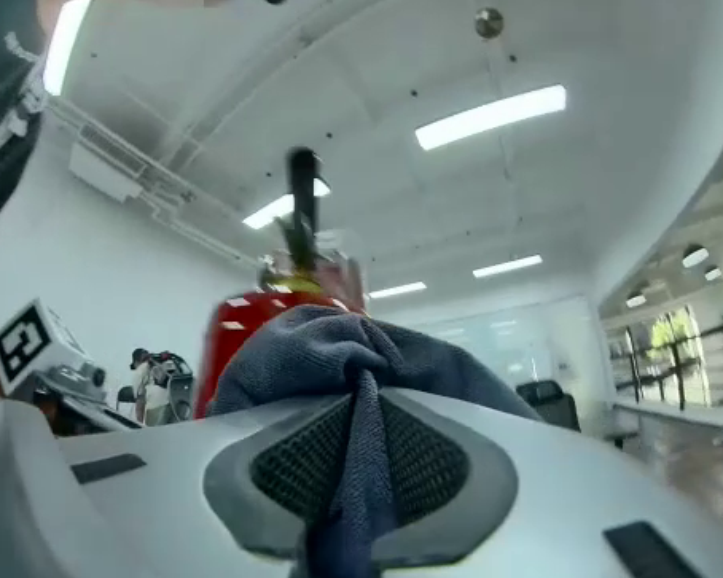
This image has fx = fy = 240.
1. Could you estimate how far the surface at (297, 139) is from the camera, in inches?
Approximately 99.7in.
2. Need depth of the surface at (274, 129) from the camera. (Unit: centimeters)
Approximately 237.3cm.
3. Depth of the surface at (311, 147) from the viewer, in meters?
Approximately 2.653m.
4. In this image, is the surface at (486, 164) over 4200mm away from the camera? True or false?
False.
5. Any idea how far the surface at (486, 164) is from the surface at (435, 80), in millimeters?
Approximately 1422mm.
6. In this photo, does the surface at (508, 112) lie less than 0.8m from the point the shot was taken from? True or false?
False.
